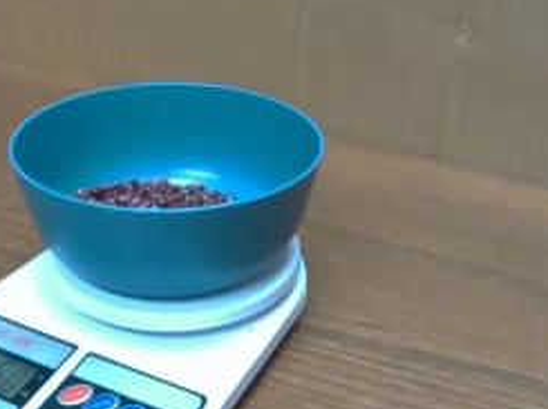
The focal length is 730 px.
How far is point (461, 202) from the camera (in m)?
0.58
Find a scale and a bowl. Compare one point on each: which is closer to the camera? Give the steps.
Scale: at (81, 378), depth ≈ 33.9 cm
Bowl: at (220, 137), depth ≈ 47.1 cm
Compare the depths: 33.9 < 47.1
Answer: scale
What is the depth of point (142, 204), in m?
0.40
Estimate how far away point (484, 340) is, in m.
0.42
